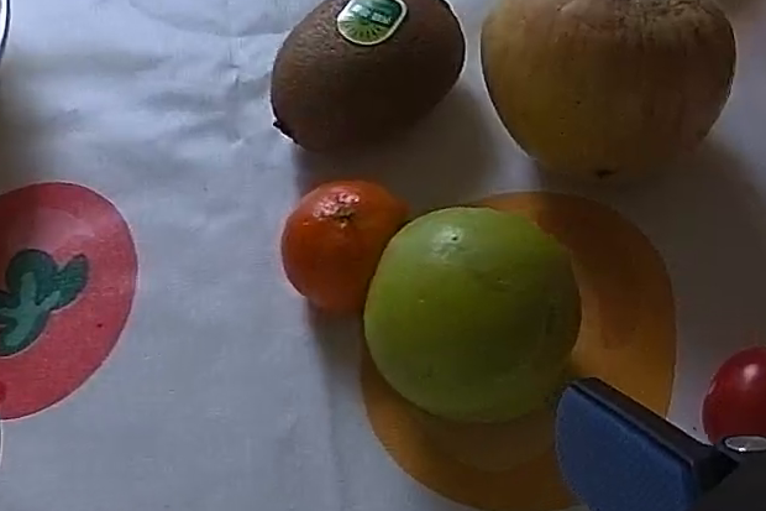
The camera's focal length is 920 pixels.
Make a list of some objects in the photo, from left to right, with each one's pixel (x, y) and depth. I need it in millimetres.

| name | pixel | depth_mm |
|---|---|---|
| orange fruit | [332, 241] | 241 |
| green apple | [471, 314] | 207 |

